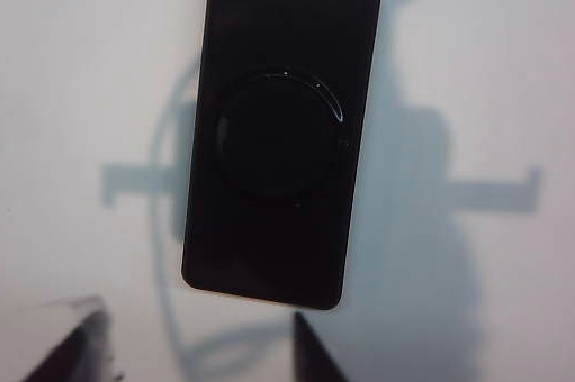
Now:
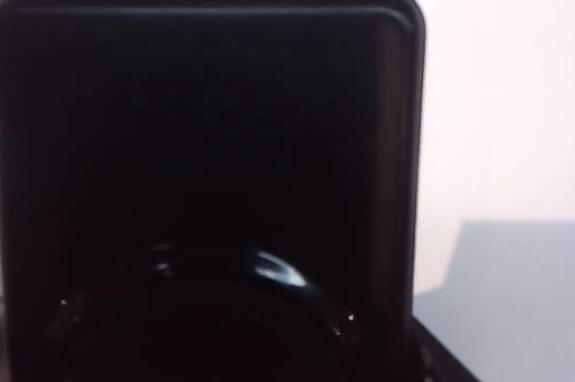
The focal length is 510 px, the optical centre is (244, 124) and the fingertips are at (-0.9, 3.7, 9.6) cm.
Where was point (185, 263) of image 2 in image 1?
[275, 72]
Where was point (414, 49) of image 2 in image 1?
out of view
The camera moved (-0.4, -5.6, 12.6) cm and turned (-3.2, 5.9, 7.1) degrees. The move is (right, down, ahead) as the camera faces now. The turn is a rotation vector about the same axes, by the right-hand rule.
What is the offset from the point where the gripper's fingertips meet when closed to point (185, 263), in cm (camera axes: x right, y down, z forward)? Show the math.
Match in image 1: (275, 72)
Lens distortion: small
With the camera's turn undone = (275, 72) rotated by (3.2, -5.9, -7.1) degrees = (214, 43)
Parallax in y = 43 - 263 = -220 px
Pixels from centre = 43 - 124 = -81 px
Depth = (focal length · move down - pixels from centre · move ahead) / parallax = (510 · (-5.6) - (-81) · 12.6) / (-220) = (-2856 - (-1020.6)) / (-220) = -1835.4 / (-220) = 8.3 cm
Right of the camera = (x - centre x) · depth / focal length = (185 - 244) · 8.3 / 510 = -1.0 cm
Down from the camera = (y - centre y) · depth / focal length = (263 - 124) · 8.3 / 510 = 2.3 cm
From the fingertips = (right, down, depth) - fingertips = (-1.0, 2.3, 8.3) - (-0.9, 3.7, 9.6) = (-0.1, -1.4, -1.3) cm
Between the fingers? no
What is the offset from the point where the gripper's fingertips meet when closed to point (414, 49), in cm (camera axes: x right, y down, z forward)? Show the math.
Match in image 1: out of view, so can't triangulate
Depth ≈ 8.3 cm
Right of the camera = (x - centre x) · depth / focal length = (414 - 244) · 8.3 / 510 = 2.8 cm
Down from the camera = (y - centre y) · depth / focal length = (49 - 124) · 8.3 / 510 = -1.2 cm
From the fingertips = (right, down, depth) - fingertips = (2.8, -1.2, 8.3) - (-0.9, 3.7, 9.6) = (3.7, -4.9, -1.3) cm
Between the fingers? no
